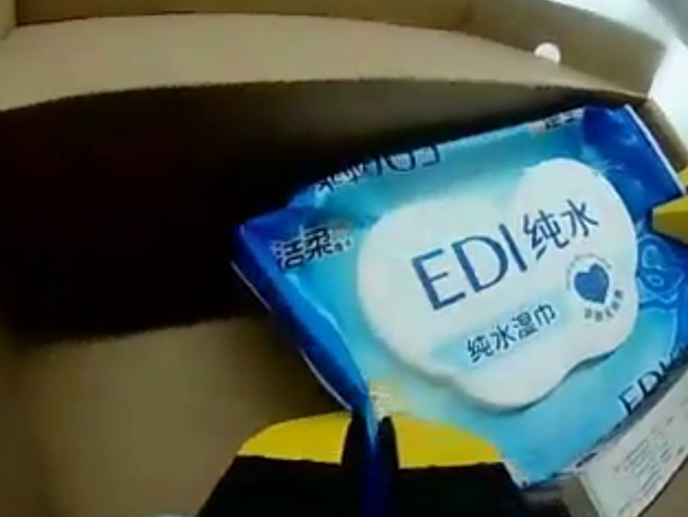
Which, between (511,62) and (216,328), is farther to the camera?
(511,62)

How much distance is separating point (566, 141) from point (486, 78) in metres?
0.048

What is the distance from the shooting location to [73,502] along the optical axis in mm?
119

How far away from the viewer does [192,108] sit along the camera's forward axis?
0.105 m

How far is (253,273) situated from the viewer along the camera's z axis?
0.129 meters

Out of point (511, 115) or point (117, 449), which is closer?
point (117, 449)

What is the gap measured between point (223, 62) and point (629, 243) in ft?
0.505

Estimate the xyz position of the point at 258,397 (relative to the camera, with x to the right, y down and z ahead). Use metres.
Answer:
(-0.031, 0.050, 0.158)

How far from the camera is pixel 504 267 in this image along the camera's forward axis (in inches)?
5.54

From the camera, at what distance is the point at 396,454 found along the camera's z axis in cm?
9.4

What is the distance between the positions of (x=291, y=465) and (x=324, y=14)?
0.246 metres

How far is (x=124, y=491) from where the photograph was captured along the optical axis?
12.7cm

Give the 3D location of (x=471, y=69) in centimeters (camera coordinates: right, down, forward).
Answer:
(4.6, -6.7, 15.2)

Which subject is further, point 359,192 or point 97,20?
point 97,20

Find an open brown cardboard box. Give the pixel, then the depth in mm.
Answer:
(89, 1), 182 mm

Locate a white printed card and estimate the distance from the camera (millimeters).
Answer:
[660, 430], 130 millimeters

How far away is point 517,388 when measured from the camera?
0.123 m

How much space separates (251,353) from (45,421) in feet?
0.265

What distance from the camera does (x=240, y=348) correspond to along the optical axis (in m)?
0.164
